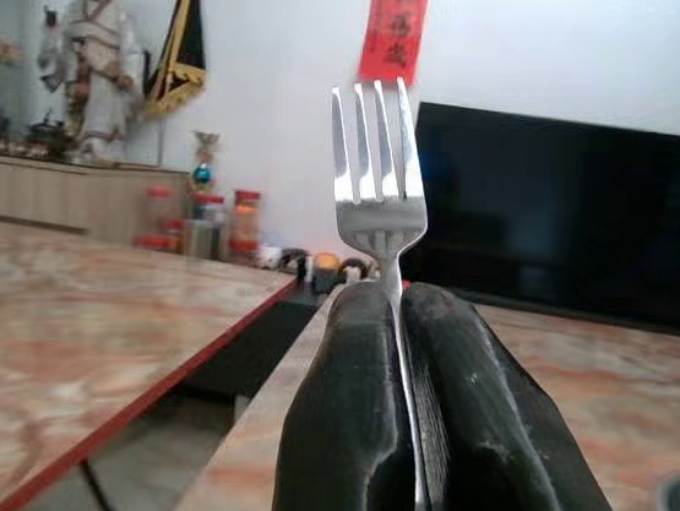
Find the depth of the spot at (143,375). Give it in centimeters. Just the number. 52.3
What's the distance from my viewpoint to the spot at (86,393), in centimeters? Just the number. 47.3
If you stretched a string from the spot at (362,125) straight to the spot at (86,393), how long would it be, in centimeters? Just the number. 44.8
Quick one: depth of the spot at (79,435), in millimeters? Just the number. 406
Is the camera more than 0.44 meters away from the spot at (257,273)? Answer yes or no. Yes
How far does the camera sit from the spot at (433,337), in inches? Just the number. 2.9
